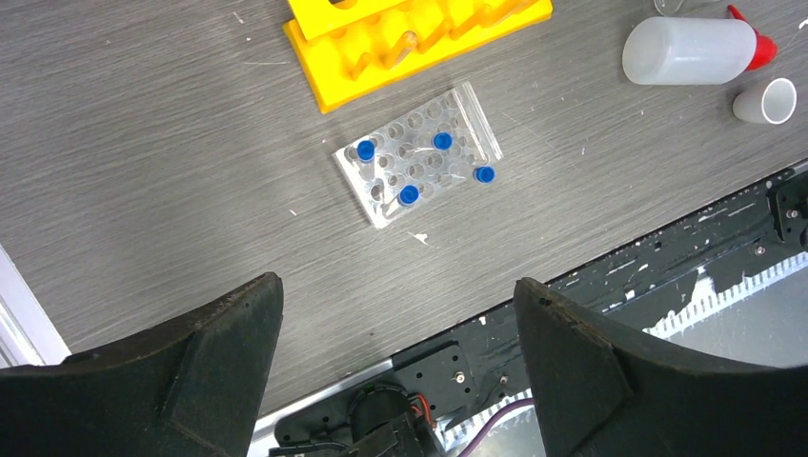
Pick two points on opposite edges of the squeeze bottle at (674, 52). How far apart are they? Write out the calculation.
Real span ≈ 14.3 cm
Endpoints: (622, 60), (770, 38)
Apparent span = sqrt((770 - 622)^2 + (60 - 38)^2) = 150 px
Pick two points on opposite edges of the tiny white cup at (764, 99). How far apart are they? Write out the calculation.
Real span ≈ 4.2 cm
Endpoints: (764, 81), (764, 123)
Apparent span = 123 - 81 = 42 px
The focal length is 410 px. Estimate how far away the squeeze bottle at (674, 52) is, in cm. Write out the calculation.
Distance from the camera = focal length * real span / apparent span = 410 * 14.3 / 150 = 39.1 cm
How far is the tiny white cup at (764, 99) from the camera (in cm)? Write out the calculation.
Distance from the camera = focal length * real span / apparent span = 410 * 4.2 / 42 = 41.0 cm
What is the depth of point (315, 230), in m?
0.376
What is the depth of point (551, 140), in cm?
41.3
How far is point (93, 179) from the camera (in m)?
0.331
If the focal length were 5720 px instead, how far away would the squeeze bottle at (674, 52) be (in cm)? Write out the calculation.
Distance from the camera = focal length * real span / apparent span = 5720 * 14.3 / 150 = 545.3 cm
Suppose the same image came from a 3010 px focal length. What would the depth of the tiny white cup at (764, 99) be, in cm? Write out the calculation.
Distance from the camera = focal length * real span / apparent span = 3010 * 4.2 / 42 = 301.0 cm
